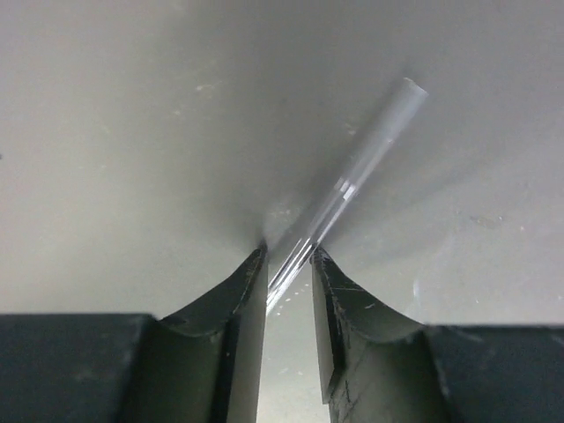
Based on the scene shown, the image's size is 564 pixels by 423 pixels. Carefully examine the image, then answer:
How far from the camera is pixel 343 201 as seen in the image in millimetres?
132

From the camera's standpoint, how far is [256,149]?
119 mm

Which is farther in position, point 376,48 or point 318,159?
point 318,159

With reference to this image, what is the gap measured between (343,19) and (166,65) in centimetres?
5.3

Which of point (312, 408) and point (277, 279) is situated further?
point (312, 408)

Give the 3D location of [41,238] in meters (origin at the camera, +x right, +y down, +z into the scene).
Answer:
(-0.103, 0.011, 0.144)

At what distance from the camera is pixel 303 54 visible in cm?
10.0

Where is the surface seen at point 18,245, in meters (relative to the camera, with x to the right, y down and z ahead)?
(-0.115, 0.014, 0.146)

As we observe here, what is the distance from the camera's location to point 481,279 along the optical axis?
0.160m

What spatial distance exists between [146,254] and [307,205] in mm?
74

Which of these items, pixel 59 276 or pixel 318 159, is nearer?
pixel 318 159

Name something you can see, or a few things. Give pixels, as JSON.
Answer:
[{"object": "thin clear tube", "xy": [352, 181]}]

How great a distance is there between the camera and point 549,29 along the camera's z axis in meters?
0.096

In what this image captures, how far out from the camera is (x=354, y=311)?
0.260ft

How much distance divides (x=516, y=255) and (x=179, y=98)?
0.500 feet

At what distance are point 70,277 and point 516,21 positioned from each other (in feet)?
0.641

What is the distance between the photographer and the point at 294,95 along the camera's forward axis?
0.353ft

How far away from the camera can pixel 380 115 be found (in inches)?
4.39
